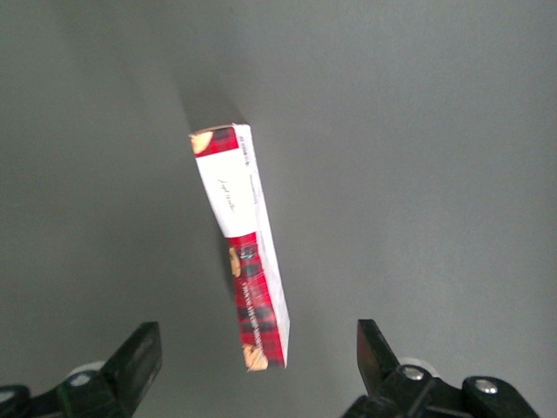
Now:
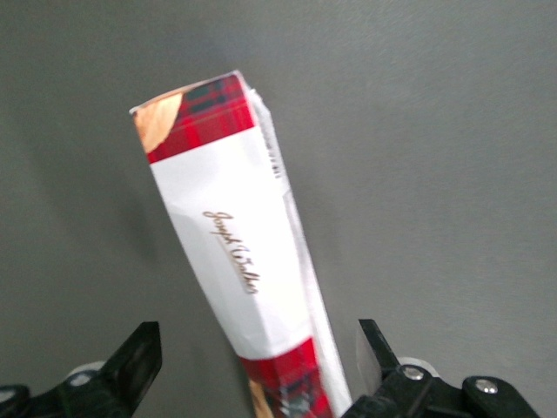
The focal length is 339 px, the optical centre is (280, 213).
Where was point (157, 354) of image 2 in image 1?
on the gripper
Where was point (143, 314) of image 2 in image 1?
[180, 227]
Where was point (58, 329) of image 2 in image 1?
[132, 232]
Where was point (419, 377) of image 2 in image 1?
on the gripper
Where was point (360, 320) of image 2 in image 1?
on the gripper
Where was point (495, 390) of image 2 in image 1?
on the gripper
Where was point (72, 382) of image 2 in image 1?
on the gripper
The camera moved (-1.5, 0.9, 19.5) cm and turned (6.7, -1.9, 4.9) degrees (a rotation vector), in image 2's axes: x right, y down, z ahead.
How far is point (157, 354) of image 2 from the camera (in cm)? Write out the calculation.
Match in image 1: it moves with the camera, so can't triangulate
Estimated depth ≈ 14.5 cm
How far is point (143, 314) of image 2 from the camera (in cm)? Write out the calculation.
Match in image 1: (180, 227)
Lens distortion: small
With the camera's turn undone = (180, 227) rotated by (-6.7, 1.9, -4.9) degrees = (194, 275)
Shift in x = 194 - 143 = 51 px
Pixels from centre = 194 - 280 = -86 px
Depth = (focal length · move right - pixels from centre · move ahead) / shift = (339 · (-1.5) - (-86) · 19.5) / 51 = (-508.5 - (-1677)) / 51 = 1168.5 / 51 = 22.9 cm
